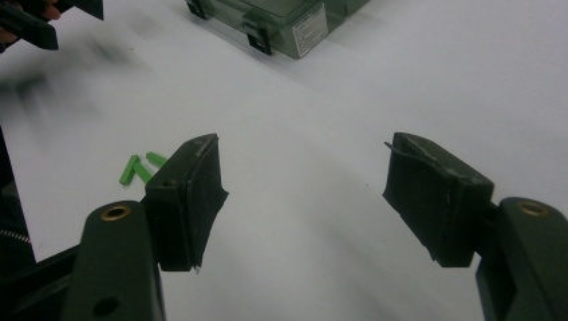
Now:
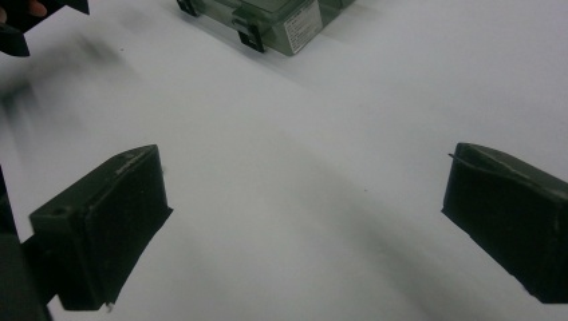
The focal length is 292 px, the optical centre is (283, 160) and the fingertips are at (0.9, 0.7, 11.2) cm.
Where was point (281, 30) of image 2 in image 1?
[288, 34]
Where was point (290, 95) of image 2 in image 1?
[295, 96]
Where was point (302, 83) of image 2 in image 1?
[307, 85]
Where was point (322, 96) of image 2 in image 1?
[326, 98]
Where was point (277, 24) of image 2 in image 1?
[286, 28]
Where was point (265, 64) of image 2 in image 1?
[272, 66]
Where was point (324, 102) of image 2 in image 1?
[328, 103]
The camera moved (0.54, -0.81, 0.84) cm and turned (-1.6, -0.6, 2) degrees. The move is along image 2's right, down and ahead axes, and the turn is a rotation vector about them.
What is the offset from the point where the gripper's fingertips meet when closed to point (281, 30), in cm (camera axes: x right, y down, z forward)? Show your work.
Match in image 1: (288, 34)
Lens distortion: small
Corrected for the turn = (288, 34) rotated by (1.6, 0.6, -2) degrees = (287, 24)
Shift in x = 287 − 281 = 6 px, too small to triangulate
Depth by eye ≈ 21.1 cm
Right of the camera = (x − centre x) × depth ÷ focal length = (281 − 283) × 21.1 ÷ 292 = -0.1 cm
Down from the camera = (y − centre y) × depth ÷ focal length = (30 − 160) × 21.1 ÷ 292 = -9.4 cm
From the fingertips = (right, down, depth) − fingertips = (-0.1, -9.4, 21.1) − (0.9, 0.7, 11.2) = (-1.0, -10.1, 9.9) cm
Is that point where the fingertips would close? no
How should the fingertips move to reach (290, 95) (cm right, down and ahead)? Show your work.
Match in image 1: (295, 96)
Lens distortion: small
Corrected for the turn = (295, 96) rotated by (1.6, 0.6, -2) degrees = (296, 87)
Shift in y = 87 − 95 = -8 px, too small to triangulate
Depth by eye ≈ 21.3 cm
Right of the camera = (x − centre x) × depth ÷ focal length = (290 − 283) × 21.3 ÷ 292 = 0.5 cm
Down from the camera = (y − centre y) × depth ÷ focal length = (95 − 160) × 21.3 ÷ 292 = -4.7 cm
From the fingertips = (right, down, depth) − fingertips = (0.5, -4.7, 21.3) − (0.9, 0.7, 11.2) = (-0.4, -5.4, 10.1) cm
Is that point where the fingertips would close? no
